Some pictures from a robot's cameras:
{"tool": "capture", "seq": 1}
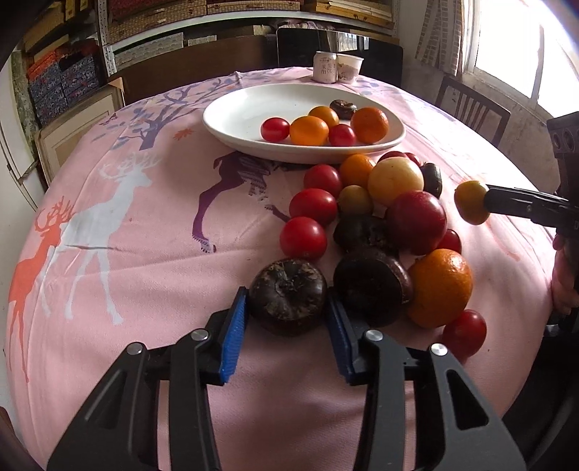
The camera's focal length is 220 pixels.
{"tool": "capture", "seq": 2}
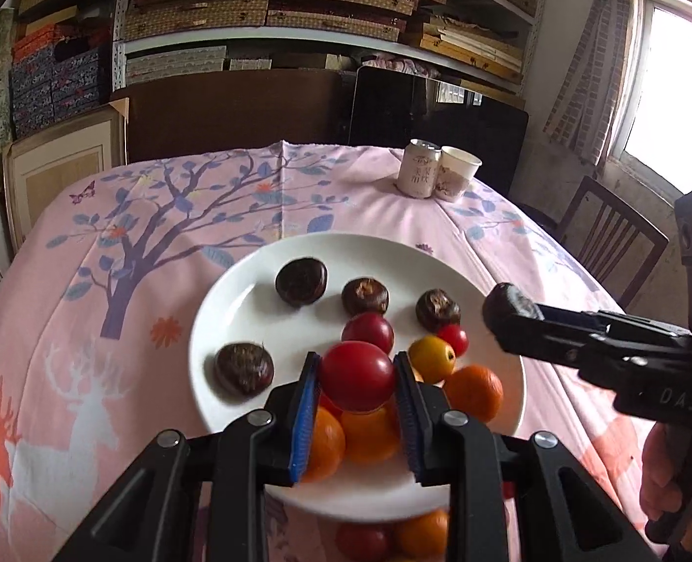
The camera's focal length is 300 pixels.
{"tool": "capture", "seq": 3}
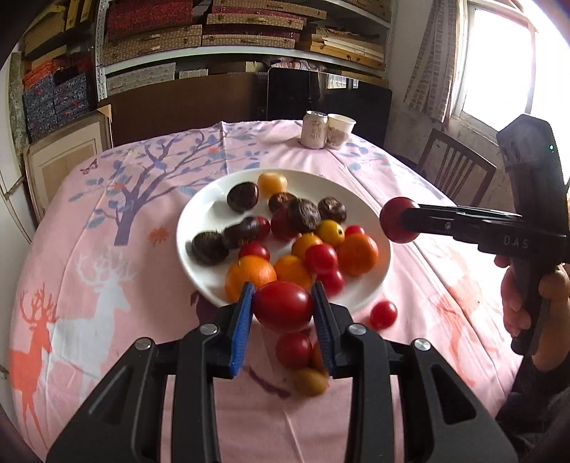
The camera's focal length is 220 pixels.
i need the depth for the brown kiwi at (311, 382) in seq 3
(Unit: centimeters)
14.1 cm
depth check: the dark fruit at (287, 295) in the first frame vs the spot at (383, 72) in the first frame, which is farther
the spot at (383, 72) in the first frame
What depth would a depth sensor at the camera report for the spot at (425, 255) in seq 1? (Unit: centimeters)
11.0 cm
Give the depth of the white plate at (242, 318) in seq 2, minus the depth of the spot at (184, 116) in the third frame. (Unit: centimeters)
-72.4 cm
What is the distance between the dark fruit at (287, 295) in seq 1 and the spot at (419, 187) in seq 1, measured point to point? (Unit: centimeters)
11.4 cm
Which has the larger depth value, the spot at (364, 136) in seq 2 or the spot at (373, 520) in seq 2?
the spot at (364, 136) in seq 2
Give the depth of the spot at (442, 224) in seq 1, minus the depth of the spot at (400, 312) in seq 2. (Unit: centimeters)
-17.1 cm
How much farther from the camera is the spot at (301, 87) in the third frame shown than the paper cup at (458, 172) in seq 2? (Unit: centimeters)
57.2 cm
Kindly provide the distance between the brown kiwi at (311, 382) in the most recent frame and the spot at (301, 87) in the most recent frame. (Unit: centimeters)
129.9 cm
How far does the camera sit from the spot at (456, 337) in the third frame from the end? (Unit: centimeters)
8.5 cm
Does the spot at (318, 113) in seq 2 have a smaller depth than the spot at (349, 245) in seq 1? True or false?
false
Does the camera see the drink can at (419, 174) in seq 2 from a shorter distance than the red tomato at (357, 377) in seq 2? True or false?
false
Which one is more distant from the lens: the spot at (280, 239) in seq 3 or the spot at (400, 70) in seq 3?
the spot at (400, 70) in seq 3
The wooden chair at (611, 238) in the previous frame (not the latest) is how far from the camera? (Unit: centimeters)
65.0 cm
